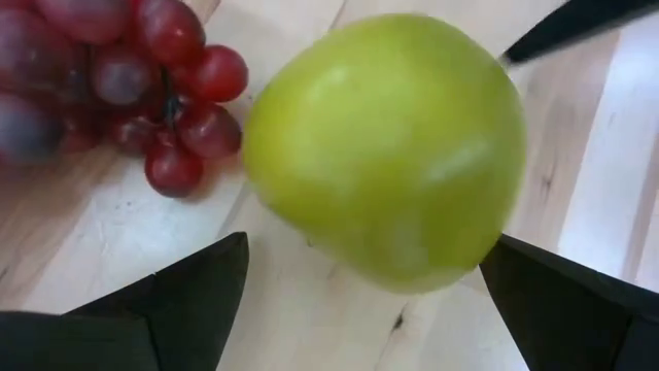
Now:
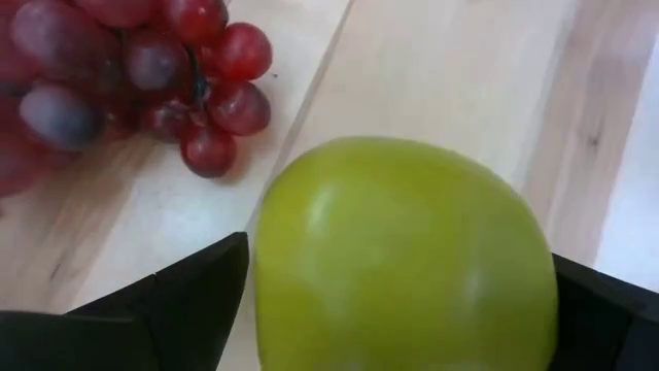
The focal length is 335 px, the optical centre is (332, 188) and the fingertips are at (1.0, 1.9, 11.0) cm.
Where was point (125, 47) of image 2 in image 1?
[93, 60]
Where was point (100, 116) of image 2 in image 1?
[60, 129]
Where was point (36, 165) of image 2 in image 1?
out of view
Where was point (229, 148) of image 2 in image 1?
[196, 169]
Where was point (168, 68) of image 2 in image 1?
[138, 85]
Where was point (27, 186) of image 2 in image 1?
out of view
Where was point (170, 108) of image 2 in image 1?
[137, 124]
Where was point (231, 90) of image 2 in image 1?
[202, 113]
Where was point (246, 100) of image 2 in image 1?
[217, 125]
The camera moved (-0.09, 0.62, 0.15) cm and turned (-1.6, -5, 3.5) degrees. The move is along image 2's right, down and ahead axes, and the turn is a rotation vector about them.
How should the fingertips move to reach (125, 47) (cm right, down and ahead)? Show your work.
Same point in image 1: (93, 60)
Lens distortion: small
Corrected for the turn = (93, 60) rotated by (1.6, 5, -3.5) degrees = (125, 70)
Parallax in y = 70 - 47 = 23 px
Pixels from centre = 70 - 188 = -118 px
Depth = (focal length × move down - pixels from centre × move ahead) / parallax = (335 × 0.62 - (-118) × 0.15) / 23 = (207.7 - (-17.7)) / 23 = 225.4 / 23 = 9.8 cm
Right of the camera = (x - centre x) × depth / focal length = (125 - 332) × 9.8 / 335 = -6.1 cm
Down from the camera = (y - centre y) × depth / focal length = (47 - 188) × 9.8 / 335 = -4.1 cm
Offset = (right, down, depth) - fingertips = (-6.1, -4.1, 9.8) - (1.0, 1.9, 11.0) = (-7.1, -6.0, -1.2) cm
Would closing now pinch that exact spot? no
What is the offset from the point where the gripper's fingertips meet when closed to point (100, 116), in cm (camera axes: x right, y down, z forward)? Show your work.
Same point in image 1: (60, 129)
Lens distortion: small
Corrected for the turn = (60, 129) rotated by (1.6, 5, -3.5) degrees = (101, 138)
Parallax in y = 138 - 116 = 22 px
Pixels from centre = 138 - 188 = -50 px
Depth = (focal length × move down - pixels from centre × move ahead) / parallax = (335 × 0.62 - (-50) × 0.15) / 22 = (207.7 - (-7.5)) / 22 = 215.2 / 22 = 9.8 cm
Right of the camera = (x - centre x) × depth / focal length = (100 - 332) × 9.8 / 335 = -6.8 cm
Down from the camera = (y - centre y) × depth / focal length = (116 - 188) × 9.8 / 335 = -2.1 cm
Offset = (right, down, depth) - fingertips = (-6.8, -2.1, 9.8) - (1.0, 1.9, 11.0) = (-7.8, -4.0, -1.2) cm
Would closing now pinch that exact spot? no
